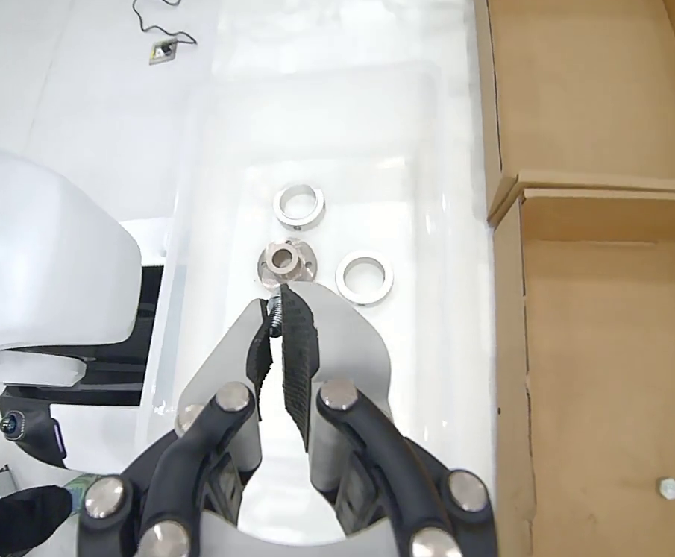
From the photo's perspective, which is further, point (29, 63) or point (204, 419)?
point (29, 63)

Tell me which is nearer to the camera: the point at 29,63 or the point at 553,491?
the point at 553,491

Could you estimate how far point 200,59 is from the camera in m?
1.34

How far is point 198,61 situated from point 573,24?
1.34 meters

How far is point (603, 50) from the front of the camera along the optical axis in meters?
0.38

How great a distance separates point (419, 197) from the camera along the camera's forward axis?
34.9 centimetres

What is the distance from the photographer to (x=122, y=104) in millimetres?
1359

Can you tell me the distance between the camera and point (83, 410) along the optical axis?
26.48 inches

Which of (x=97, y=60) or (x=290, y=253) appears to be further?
(x=97, y=60)

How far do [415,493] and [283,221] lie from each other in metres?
0.30

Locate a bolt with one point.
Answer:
(272, 315)

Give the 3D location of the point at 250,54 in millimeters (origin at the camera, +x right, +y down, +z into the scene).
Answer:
(-105, -264, 430)

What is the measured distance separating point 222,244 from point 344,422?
1.021 feet

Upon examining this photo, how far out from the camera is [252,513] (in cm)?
27.5

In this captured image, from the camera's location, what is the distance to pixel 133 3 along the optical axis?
155.9 cm

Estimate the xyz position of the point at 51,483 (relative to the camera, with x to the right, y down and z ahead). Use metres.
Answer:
(-0.859, 0.611, 0.920)

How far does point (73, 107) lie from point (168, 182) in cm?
69.0

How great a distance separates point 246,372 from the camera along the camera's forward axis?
0.09 m
